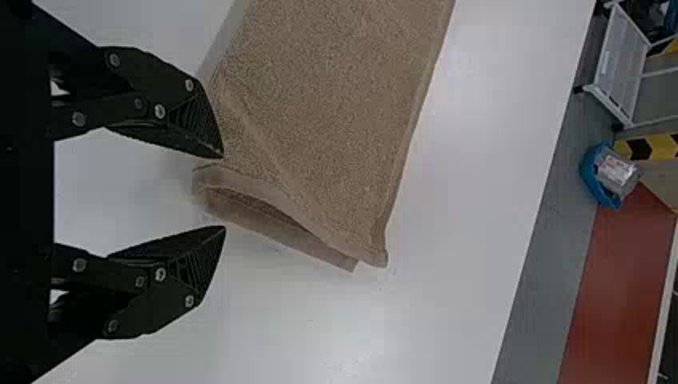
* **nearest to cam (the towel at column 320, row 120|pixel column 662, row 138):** towel at column 320, row 120
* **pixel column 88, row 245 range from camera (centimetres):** 21.0
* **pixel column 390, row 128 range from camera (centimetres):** 30.5
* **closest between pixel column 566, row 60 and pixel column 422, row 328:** pixel column 422, row 328
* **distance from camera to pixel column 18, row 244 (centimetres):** 9.5
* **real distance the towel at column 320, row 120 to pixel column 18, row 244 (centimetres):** 20.6
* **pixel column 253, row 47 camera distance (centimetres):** 25.4
